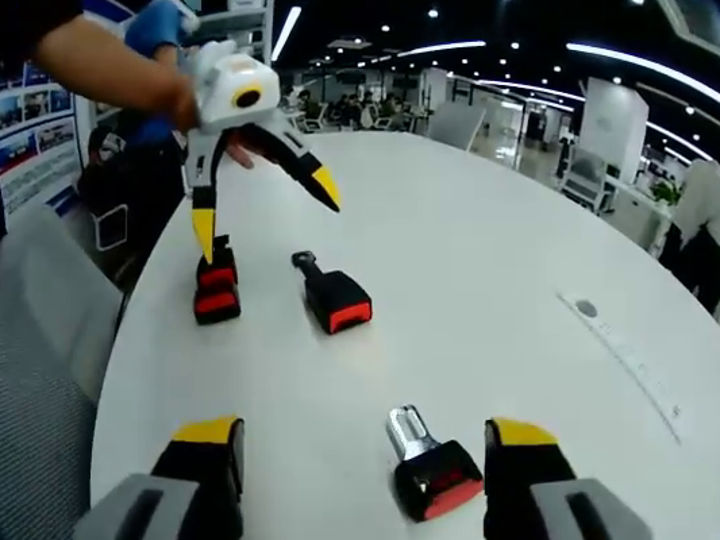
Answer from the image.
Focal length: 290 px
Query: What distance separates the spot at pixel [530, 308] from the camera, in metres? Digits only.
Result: 0.313
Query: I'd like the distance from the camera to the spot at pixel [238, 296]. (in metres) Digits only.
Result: 0.304
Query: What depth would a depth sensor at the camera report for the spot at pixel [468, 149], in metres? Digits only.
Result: 1.298
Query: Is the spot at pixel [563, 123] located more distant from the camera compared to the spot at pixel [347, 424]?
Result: Yep
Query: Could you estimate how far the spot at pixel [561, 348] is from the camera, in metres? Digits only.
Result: 0.256
